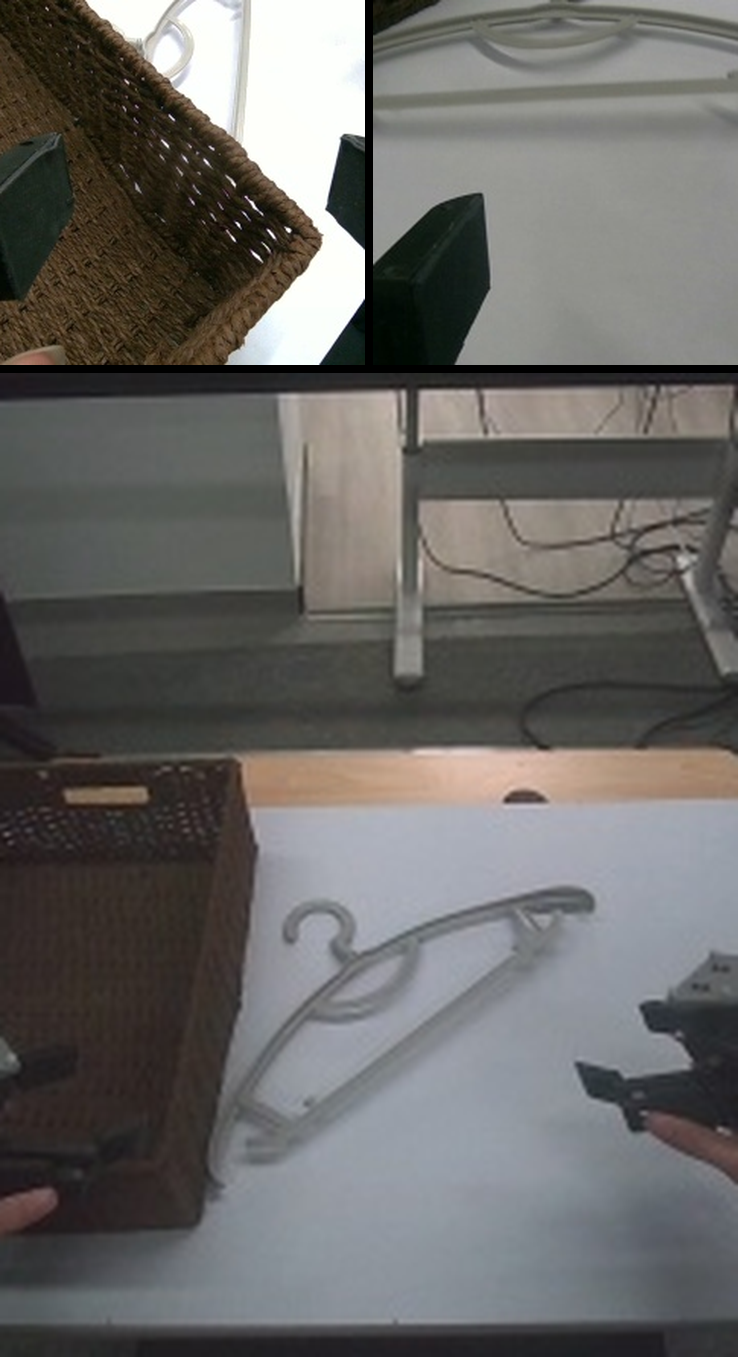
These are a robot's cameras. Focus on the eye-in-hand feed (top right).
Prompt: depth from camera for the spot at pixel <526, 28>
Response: approx. 32.3 centimeters

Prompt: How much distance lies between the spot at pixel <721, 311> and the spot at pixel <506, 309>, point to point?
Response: approx. 10.3 centimeters

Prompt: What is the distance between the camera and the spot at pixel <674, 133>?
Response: approx. 24.9 centimeters

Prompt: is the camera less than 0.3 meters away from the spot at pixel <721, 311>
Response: yes

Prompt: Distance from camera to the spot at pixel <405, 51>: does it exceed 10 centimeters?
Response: yes

